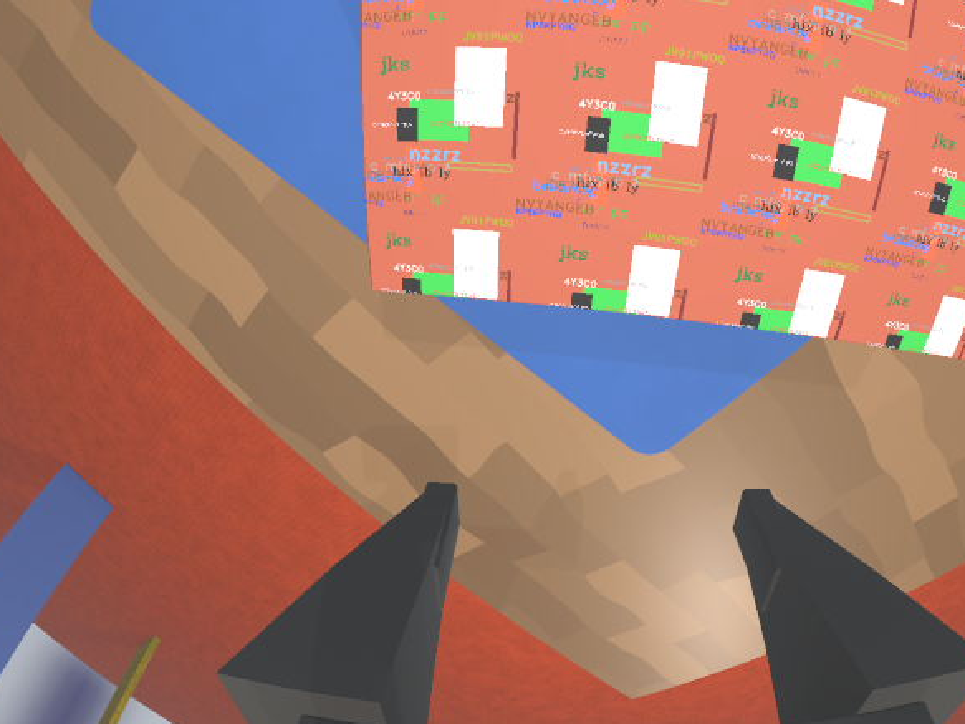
* **sideways and up-down TCP shift to the box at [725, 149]:** right: 3.8 centimetres; up: 7.1 centimetres
* **point [527, 20] lateral displacement from the fingertips:** left: 1.8 centimetres
* **planar end effector move to point [578, 96]:** left: 0.4 centimetres; up: 8.4 centimetres
